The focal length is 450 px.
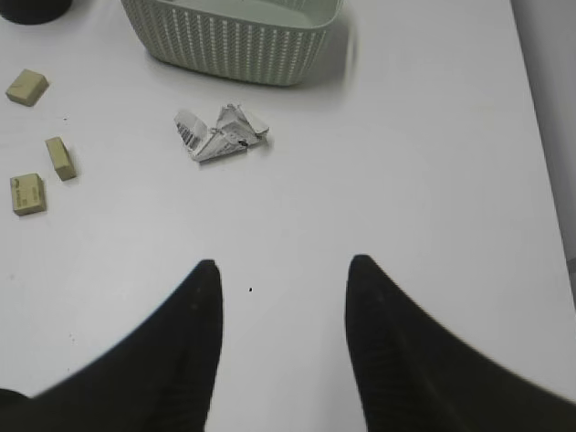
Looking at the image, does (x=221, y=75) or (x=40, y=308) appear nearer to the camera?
(x=40, y=308)

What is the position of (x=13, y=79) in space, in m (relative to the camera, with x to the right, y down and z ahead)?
(-0.261, -0.129, 0.426)

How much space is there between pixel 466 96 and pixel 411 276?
225mm

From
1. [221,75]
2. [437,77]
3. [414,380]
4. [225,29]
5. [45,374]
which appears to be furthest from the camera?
[437,77]

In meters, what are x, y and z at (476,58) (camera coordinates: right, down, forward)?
(0.218, -0.181, 0.511)

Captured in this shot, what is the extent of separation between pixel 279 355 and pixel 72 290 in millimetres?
166

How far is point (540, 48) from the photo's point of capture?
20.49 inches

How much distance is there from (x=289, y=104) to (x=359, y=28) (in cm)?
14.4

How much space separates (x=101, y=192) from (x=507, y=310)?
359 mm

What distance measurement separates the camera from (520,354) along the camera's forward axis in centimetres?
36.9

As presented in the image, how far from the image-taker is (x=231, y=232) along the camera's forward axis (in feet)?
1.257

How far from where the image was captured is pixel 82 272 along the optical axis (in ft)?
1.165

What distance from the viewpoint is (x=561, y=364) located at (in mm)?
370

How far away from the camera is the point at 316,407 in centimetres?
33.5

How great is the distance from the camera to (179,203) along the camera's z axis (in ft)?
1.278

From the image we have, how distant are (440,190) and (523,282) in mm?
107

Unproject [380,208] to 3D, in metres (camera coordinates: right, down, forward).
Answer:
(0.085, -0.007, 0.410)

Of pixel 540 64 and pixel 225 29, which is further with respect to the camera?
pixel 540 64

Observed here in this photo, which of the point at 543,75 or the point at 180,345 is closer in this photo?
the point at 180,345

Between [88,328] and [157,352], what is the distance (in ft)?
0.974

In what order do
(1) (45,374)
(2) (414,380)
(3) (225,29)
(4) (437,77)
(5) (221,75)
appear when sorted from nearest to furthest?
(2) (414,380) < (1) (45,374) < (3) (225,29) < (5) (221,75) < (4) (437,77)

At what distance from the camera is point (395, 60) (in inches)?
19.50

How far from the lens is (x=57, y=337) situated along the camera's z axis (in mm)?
334
